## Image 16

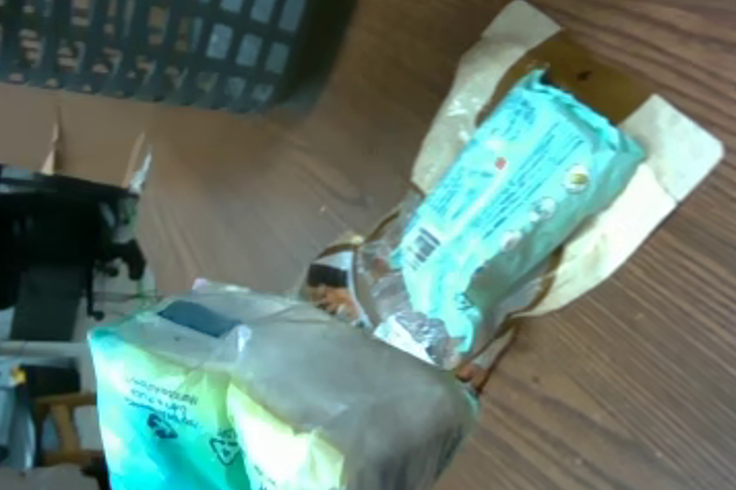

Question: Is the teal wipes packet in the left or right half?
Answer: right

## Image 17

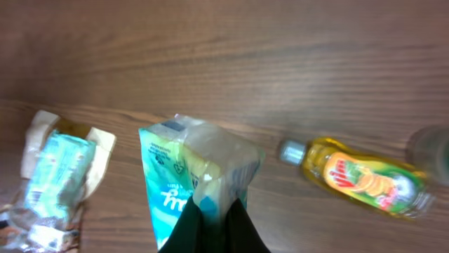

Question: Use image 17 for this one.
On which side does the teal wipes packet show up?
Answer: left

